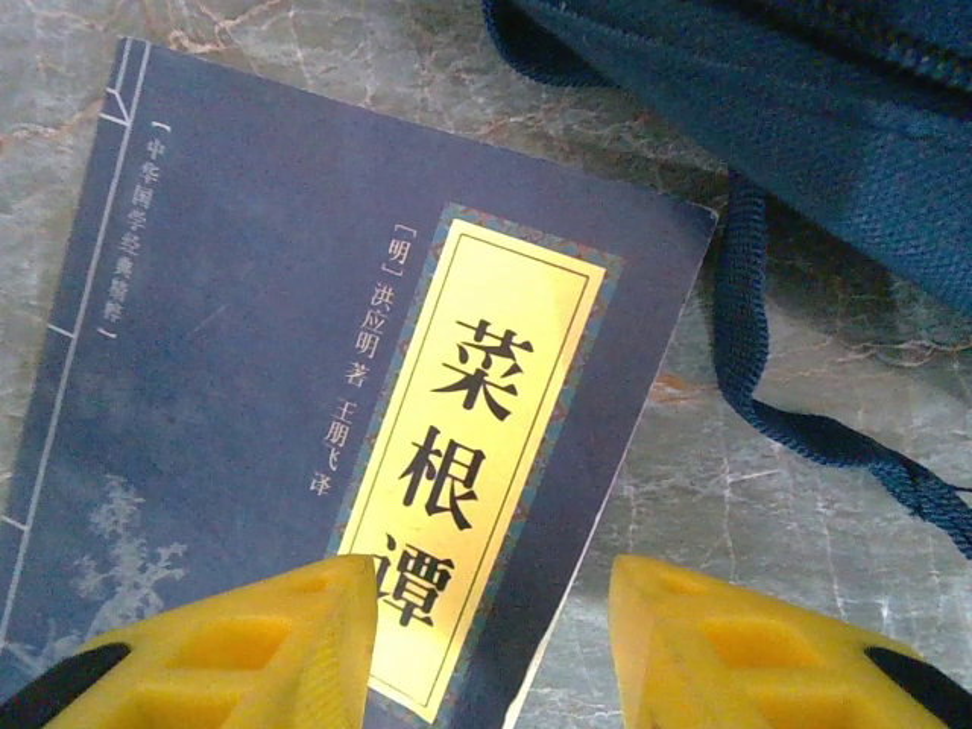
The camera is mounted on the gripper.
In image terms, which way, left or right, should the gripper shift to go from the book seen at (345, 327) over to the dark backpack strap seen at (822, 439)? Right.
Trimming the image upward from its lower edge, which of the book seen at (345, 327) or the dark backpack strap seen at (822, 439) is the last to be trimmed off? The book.
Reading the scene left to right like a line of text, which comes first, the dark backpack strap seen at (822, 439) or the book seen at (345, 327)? The book.
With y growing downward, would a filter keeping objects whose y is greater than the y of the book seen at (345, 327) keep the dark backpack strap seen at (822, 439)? Yes.
